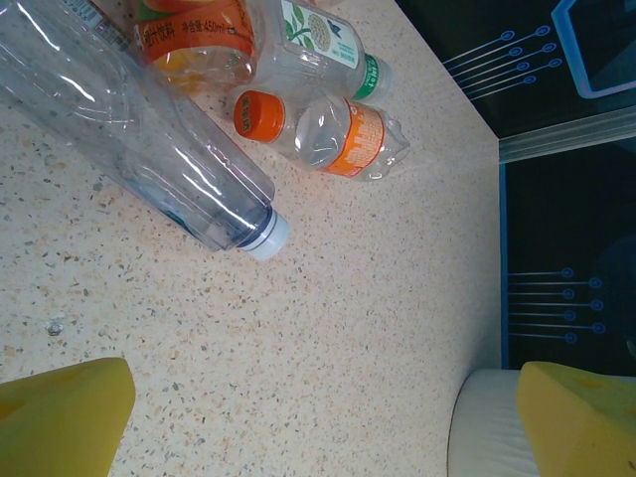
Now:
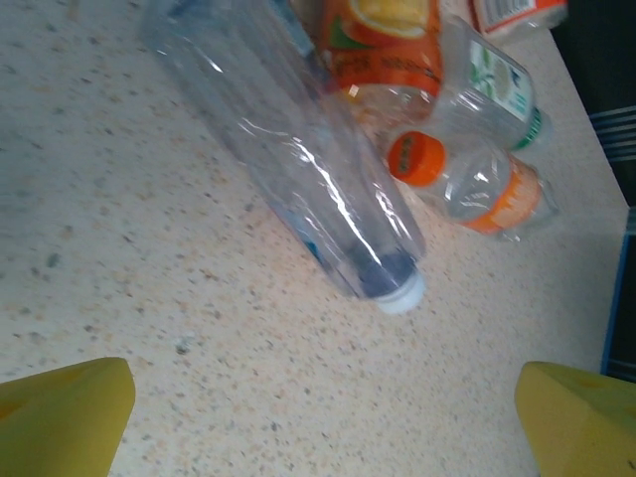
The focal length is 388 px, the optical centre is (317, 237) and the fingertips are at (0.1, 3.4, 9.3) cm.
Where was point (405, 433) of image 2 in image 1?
[318, 370]
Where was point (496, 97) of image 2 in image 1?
[317, 48]
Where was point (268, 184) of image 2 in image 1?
[112, 161]
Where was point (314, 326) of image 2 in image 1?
[197, 288]
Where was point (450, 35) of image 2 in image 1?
out of view
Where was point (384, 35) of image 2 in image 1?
[181, 1]
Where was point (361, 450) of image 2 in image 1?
[274, 393]
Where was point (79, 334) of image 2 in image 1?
out of view
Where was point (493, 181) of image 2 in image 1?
[334, 124]
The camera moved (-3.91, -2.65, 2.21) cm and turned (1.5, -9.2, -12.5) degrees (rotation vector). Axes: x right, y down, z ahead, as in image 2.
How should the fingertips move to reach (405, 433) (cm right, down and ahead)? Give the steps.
Same point in image 1: (318, 370)
Lens distortion: small
With the camera's turn undone = (318, 370) rotated by (-1.5, 9.2, 12.5) degrees = (350, 386)
Parallax in x = 350 - 405 = -55 px
Pixels from centre = 350 - 317 = 33 px
Depth = (focal length · move right - pixels from centre · move ahead) / parallax = (388 · (-3.91) - 33 · 2.21) / (-55) = (-1517.08 - 72.93) / (-55) = -1590.01 / (-55) = 28.9 cm
Right of the camera = (x - centre x) · depth / focal length = (405 - 317) · 28.9 / 388 = 6.6 cm
Down from the camera = (y - centre y) · depth / focal length = (433 - 237) · 28.9 / 388 = 14.6 cm
From the fingertips = (right, down, depth) - fingertips = (6.6, 14.6, 28.9) - (0.1, 3.4, 9.3) = (6.5, 11.2, 19.6) cm
Between the fingers? no
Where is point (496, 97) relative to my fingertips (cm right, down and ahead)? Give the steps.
Same point in image 1: (317, 48)
Lens distortion: small
With the camera's turn undone = (317, 48) rotated by (-1.5, 9.2, 12.5) degrees = (419, 68)
Parallax in x = 419 - 496 = -77 px
Pixels from centre = 419 - 317 = 102 px
Depth = (focal length · move right - pixels from centre · move ahead) / parallax = (388 · (-3.91) - 102 · 2.21) / (-77) = (-1517.08 - 225.42) / (-77) = -1742.5 / (-77) = 22.6 cm
Right of the camera = (x - centre x) · depth / focal length = (496 - 317) · 22.6 / 388 = 10.4 cm
Down from the camera = (y - centre y) · depth / focal length = (97 - 237) · 22.6 / 388 = -8.2 cm
From the fingertips = (right, down, depth) - fingertips = (10.4, -8.2, 22.6) - (0.1, 3.4, 9.3) = (10.3, -11.6, 13.3) cm
Between the fingers? no
